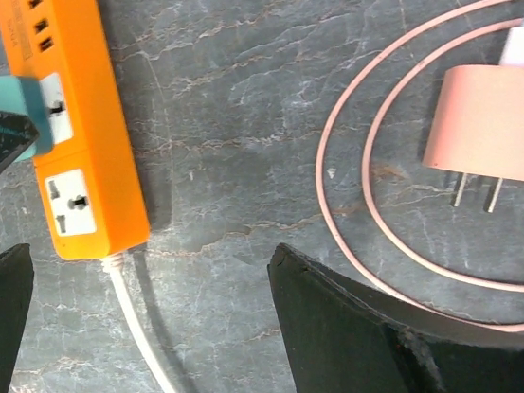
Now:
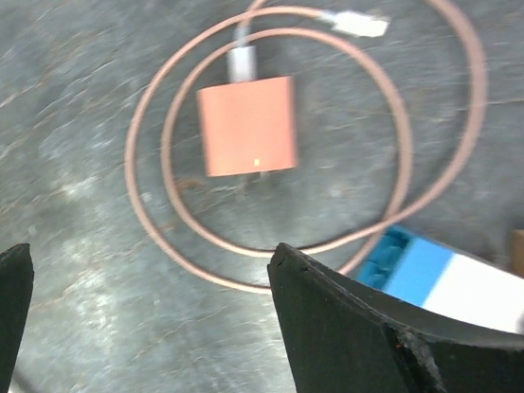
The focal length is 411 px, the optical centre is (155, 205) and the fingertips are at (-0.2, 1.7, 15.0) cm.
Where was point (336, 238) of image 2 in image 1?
out of view
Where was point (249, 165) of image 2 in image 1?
[493, 167]
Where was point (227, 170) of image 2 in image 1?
[457, 166]
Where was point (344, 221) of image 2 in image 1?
out of view
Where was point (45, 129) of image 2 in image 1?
[241, 72]
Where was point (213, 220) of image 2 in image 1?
[401, 219]
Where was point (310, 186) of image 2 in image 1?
out of view
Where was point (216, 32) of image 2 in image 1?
[494, 5]
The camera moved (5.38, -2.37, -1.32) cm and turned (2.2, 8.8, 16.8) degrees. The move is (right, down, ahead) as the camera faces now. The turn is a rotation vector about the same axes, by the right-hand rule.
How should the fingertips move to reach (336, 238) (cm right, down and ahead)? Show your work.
Match in image 1: out of view, so can't triangulate
Depth by eye ≈ 21.8 cm
Right of the camera = (x − centre x) × depth ÷ focal length = (336 − 155) × 21.8 ÷ 411 = 9.6 cm
Down from the camera = (y − centre y) × depth ÷ focal length = (238 − 205) × 21.8 ÷ 411 = 1.8 cm
From the fingertips = (right, down, depth) − fingertips = (9.6, 1.8, 21.8) − (-0.2, 1.7, 15.0) = (9.8, 0.1, 6.8) cm
Between the fingers? no
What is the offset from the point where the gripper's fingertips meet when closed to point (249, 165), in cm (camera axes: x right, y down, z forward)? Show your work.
Match in image 1: (493, 167)
Lens distortion: small
With the camera's turn undone = (493, 167) rotated by (-2.2, -8.8, -16.8) degrees = (378, 108)
Shift in x = 378 − 249 = 129 px
Pixels from centre = 378 − 155 = 223 px
Depth = (focal length × move right − pixels from centre × move ahead) ÷ shift = (411 × 5.38 − 223 × (-1.32)) ÷ 129 = (2211.18 − (-294.36)) ÷ 129 = 2505.54 ÷ 129 = 19.4 cm
Right of the camera = (x − centre x) × depth ÷ focal length = (249 − 155) × 19.4 ÷ 411 = 4.4 cm
Down from the camera = (y − centre y) × depth ÷ focal length = (165 − 205) × 19.4 ÷ 411 = -1.9 cm
From the fingertips = (right, down, depth) − fingertips = (4.4, -1.9, 19.4) − (-0.2, 1.7, 15.0) = (4.6, -3.6, 4.4) cm
Between the fingers? no
